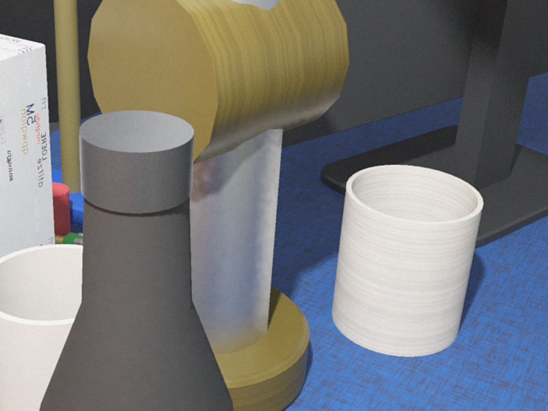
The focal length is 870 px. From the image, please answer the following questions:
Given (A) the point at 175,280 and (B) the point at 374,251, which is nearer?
(A) the point at 175,280

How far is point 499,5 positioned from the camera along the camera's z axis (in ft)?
2.218

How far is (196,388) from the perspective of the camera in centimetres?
25.0

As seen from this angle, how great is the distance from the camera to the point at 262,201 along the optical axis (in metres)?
0.440

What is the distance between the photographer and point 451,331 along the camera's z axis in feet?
1.796

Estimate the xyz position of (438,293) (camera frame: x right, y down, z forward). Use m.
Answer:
(0.099, 0.053, 0.523)

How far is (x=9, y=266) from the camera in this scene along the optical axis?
0.400 metres

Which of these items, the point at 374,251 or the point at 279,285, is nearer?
the point at 374,251

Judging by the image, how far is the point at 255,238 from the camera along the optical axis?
1.469 ft

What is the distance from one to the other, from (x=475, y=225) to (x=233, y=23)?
216 mm

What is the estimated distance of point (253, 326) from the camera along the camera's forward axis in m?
0.474

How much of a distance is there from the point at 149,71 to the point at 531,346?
1.033ft

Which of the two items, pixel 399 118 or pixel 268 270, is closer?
pixel 268 270

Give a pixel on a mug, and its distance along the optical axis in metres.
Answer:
(404, 259), 0.510 metres

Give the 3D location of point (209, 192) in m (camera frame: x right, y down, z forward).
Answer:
(-0.032, -0.006, 0.426)

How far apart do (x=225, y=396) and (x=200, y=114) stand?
0.153 m

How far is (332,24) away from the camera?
42.6cm

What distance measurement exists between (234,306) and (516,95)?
38.3cm
